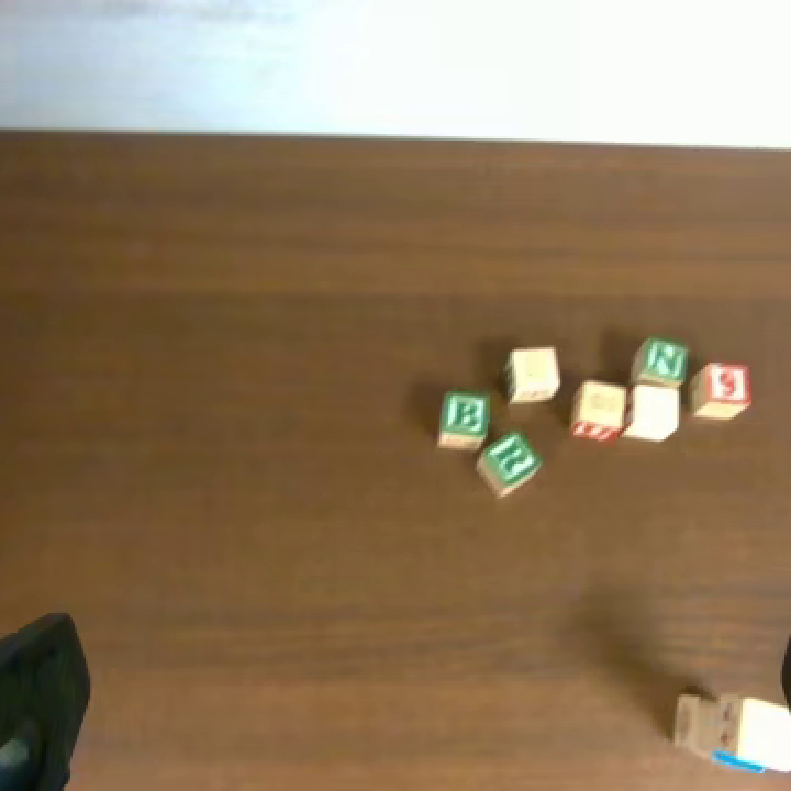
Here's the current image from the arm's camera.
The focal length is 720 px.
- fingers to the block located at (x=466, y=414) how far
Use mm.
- 392 millimetres
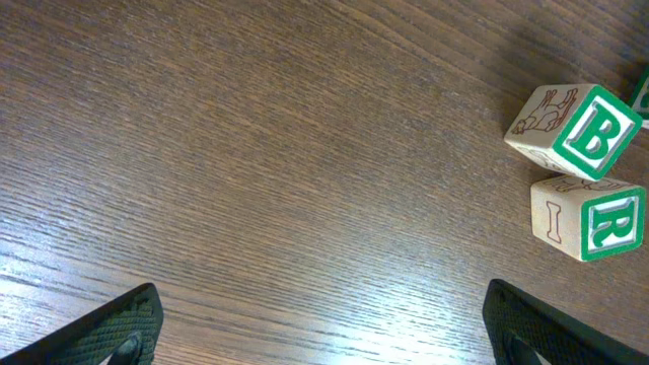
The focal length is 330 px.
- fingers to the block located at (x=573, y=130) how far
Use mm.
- 119 millimetres
